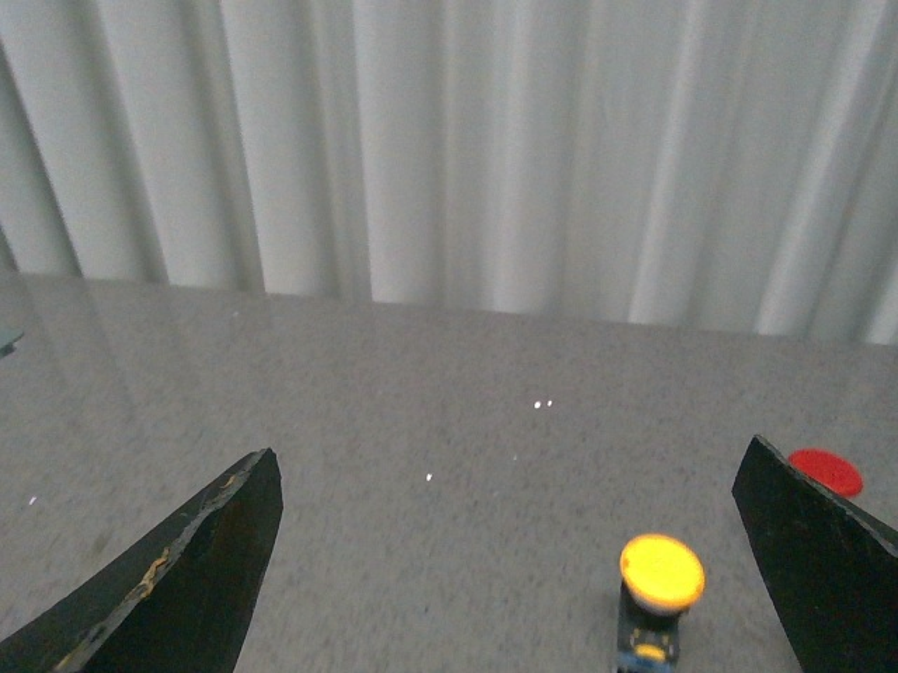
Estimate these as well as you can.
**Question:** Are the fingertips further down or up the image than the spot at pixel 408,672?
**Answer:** Up

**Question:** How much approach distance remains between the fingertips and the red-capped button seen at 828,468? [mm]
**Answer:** About 164 millimeters

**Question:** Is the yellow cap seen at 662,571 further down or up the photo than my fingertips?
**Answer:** Down

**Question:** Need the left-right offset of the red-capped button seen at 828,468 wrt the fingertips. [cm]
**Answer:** Right: 21.1 centimeters

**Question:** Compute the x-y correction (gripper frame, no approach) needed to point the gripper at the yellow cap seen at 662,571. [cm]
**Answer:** Right: 9.2 centimeters, down: 15.5 centimeters

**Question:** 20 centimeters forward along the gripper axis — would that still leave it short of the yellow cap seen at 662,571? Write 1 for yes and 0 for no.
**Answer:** 0

